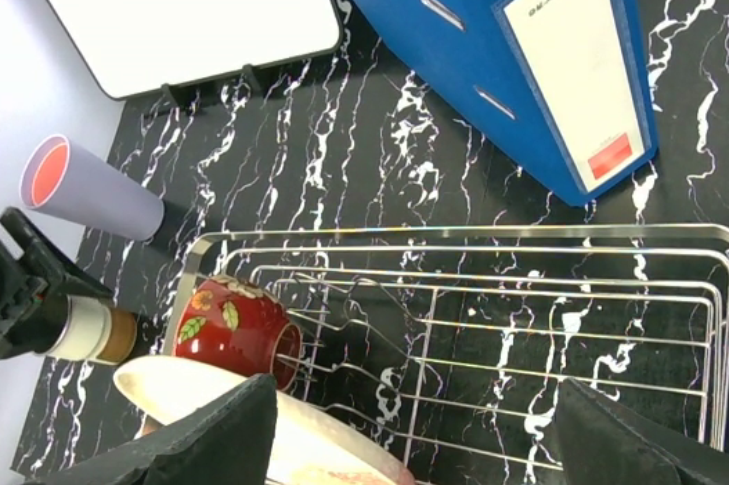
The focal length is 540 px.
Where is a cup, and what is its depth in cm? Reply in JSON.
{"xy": [68, 183], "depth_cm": 55.2}
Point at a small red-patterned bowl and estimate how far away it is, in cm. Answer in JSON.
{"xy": [234, 328], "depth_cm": 39.0}
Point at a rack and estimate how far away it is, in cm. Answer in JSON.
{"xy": [446, 335], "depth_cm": 44.1}
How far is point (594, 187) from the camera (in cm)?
39.3
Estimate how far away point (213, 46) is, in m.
0.617
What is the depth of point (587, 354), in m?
0.385
